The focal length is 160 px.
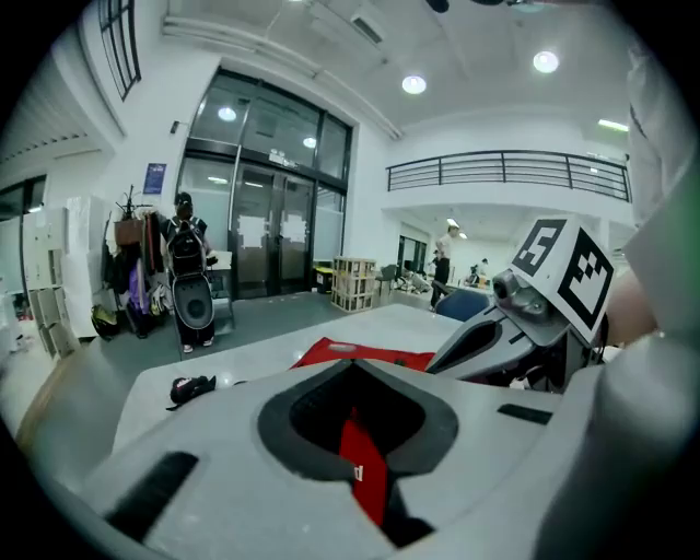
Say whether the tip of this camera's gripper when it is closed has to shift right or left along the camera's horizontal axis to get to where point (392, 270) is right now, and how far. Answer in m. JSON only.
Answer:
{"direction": "right", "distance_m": 0.977}

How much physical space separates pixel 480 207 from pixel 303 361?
456.6cm

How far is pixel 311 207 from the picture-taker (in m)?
3.40

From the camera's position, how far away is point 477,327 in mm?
139

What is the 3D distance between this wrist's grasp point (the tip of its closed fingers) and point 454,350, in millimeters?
102

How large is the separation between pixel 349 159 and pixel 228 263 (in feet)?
12.88

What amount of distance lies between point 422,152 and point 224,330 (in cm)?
577.0

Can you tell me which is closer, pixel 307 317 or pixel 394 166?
pixel 307 317

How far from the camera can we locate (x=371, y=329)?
0.63 meters

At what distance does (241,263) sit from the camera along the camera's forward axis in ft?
8.56

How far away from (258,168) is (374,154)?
3157mm

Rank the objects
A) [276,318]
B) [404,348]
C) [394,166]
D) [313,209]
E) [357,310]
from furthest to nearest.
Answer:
[394,166]
[313,209]
[357,310]
[276,318]
[404,348]

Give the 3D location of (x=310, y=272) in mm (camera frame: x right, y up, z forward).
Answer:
(-902, 146, 3660)

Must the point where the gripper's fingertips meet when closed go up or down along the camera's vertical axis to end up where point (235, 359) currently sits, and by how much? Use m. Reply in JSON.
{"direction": "down", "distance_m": 0.158}

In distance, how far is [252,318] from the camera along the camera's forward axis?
2.12 meters

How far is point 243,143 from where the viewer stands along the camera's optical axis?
2.13 metres

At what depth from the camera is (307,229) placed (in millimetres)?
3454

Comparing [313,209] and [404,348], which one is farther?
[313,209]

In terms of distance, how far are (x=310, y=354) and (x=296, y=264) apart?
3327mm

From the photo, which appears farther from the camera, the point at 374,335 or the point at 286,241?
the point at 286,241

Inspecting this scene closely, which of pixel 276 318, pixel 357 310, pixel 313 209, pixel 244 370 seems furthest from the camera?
pixel 313 209

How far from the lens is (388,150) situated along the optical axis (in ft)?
14.14

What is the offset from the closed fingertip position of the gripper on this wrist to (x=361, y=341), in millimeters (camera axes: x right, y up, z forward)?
(30, -155, 420)

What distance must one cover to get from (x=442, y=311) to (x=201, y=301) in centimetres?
198.5

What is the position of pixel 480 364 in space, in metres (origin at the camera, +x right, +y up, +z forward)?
(0.102, -0.067, 0.101)

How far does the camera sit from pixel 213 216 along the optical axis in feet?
7.03

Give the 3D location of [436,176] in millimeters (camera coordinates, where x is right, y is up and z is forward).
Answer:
(2212, 2626, 3539)
